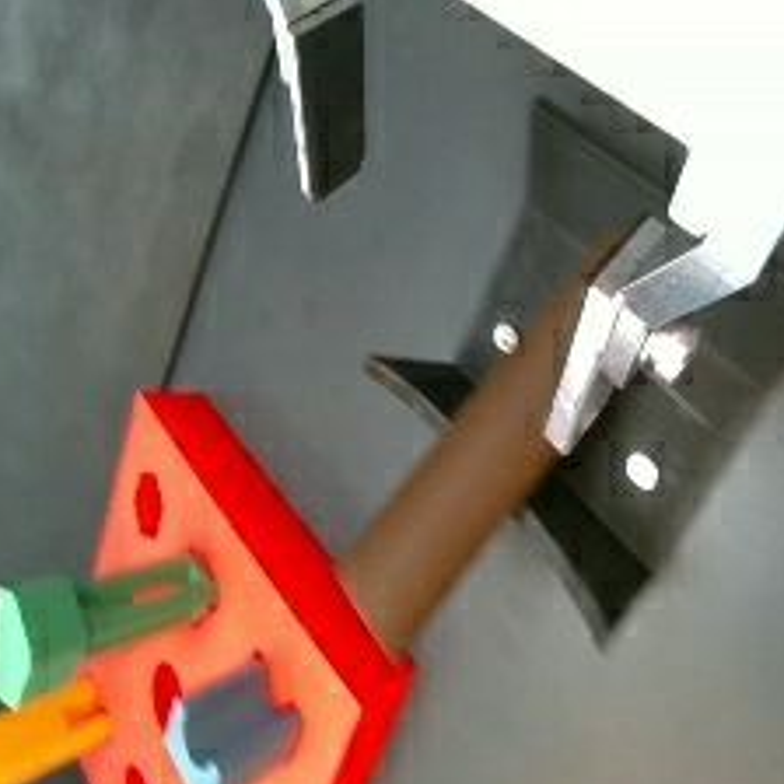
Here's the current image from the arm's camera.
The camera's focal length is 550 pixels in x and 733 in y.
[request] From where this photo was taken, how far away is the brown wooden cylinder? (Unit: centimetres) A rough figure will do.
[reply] 19
